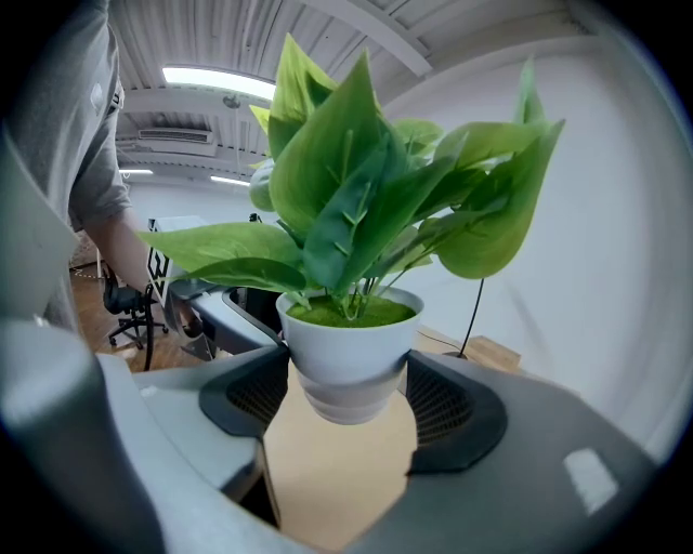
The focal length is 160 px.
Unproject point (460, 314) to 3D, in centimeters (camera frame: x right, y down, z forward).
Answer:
(55.6, 18.7, 71.0)

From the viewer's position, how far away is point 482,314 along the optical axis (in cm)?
62.6

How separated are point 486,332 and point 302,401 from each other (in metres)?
0.790

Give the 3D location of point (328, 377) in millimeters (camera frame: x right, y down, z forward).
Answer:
(-9, 48, 72)

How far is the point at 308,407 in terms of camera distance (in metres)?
0.296

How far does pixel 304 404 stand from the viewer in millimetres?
303

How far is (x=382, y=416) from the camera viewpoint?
0.971 ft

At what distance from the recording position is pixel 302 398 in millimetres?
317

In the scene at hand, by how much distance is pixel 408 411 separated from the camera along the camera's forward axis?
1.012 feet

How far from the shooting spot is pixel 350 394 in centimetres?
7.5

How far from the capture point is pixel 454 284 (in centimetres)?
75.1

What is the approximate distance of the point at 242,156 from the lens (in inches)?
99.57

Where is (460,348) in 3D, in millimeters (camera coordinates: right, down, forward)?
(492, 318, 604)
